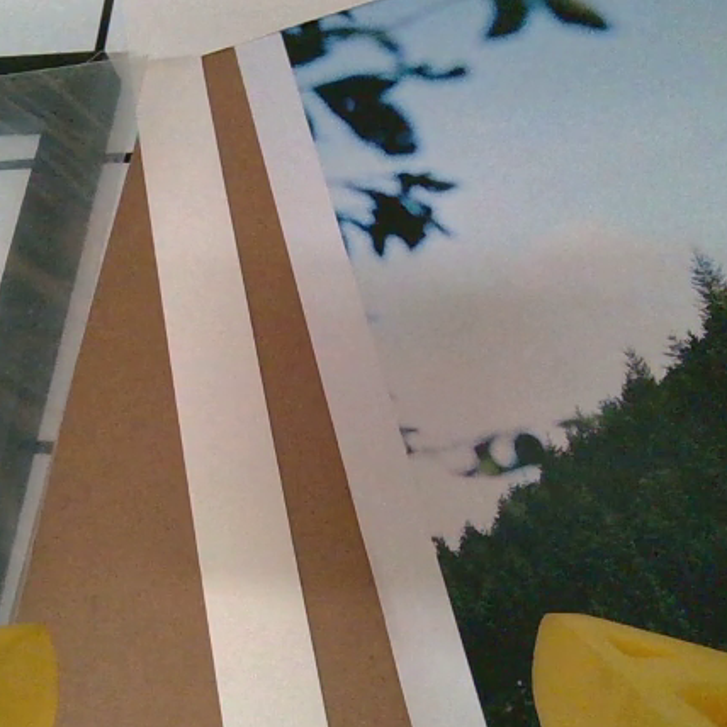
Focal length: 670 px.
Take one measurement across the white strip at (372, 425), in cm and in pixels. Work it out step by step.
Physical size ≈ 1.6 cm
Opposite edges: (336, 436), (395, 419)
Apparent size = √((395 - 336)² + (436 - 419)²) = 61 px
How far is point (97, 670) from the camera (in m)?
0.171
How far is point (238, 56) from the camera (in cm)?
22.5
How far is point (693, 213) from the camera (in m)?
0.178
